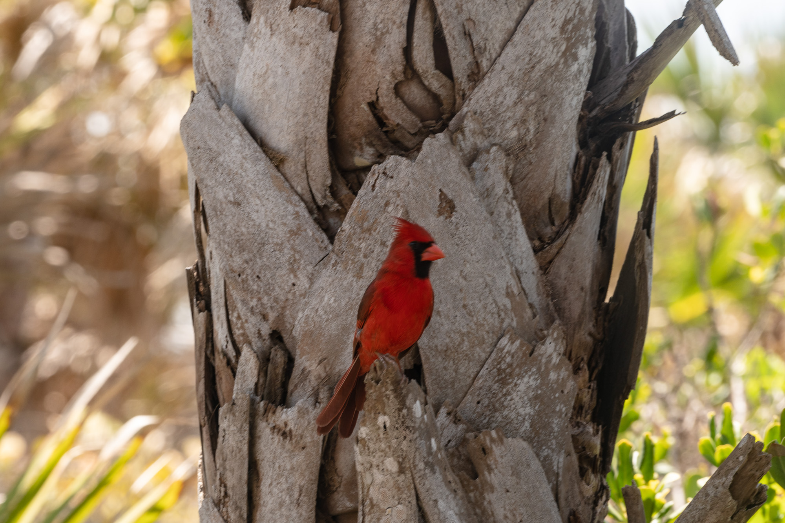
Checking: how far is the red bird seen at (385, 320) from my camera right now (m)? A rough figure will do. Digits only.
0.70
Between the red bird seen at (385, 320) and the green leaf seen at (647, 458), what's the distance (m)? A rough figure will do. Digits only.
0.41
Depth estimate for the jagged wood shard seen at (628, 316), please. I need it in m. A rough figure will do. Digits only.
0.78
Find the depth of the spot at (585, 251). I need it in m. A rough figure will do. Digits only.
0.75
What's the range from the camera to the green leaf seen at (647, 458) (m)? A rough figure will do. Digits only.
0.95
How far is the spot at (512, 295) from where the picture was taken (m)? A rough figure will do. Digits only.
0.71
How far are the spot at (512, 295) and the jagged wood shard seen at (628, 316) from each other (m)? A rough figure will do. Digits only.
0.13
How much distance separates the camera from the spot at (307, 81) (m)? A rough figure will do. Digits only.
0.75
